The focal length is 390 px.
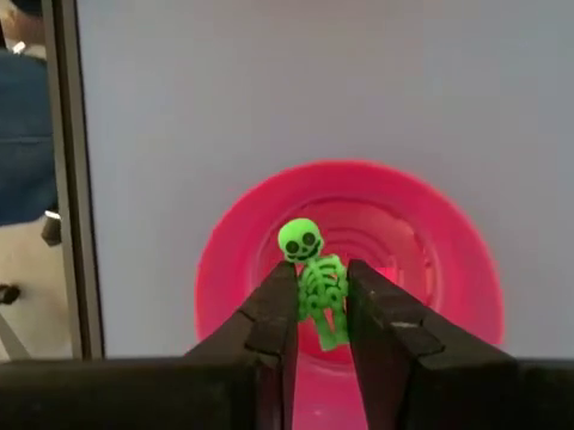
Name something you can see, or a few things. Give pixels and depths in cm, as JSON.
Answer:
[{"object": "pink bowl", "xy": [226, 258], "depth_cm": 17.9}, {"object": "green skeleton trinket", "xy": [313, 277], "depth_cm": 9.9}]

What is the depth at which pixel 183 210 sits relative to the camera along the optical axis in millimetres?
206

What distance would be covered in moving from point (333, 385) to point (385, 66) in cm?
15.2

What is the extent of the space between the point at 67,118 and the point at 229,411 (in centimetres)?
22.1

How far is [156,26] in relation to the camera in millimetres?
198

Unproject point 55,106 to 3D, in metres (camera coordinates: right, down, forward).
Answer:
(-0.126, -0.059, 0.211)

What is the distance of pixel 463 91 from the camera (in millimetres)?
173

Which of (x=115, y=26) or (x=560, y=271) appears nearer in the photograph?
(x=560, y=271)

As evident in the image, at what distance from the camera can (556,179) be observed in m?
0.170

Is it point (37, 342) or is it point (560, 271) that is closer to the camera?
point (560, 271)

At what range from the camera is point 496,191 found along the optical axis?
17.5cm

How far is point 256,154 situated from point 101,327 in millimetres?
134

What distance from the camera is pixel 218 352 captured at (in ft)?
0.194

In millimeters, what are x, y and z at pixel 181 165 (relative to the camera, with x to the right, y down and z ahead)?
(-55, -26, 203)

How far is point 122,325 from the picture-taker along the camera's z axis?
0.724 feet

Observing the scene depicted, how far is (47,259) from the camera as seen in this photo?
1124 millimetres

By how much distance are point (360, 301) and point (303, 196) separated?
0.330ft
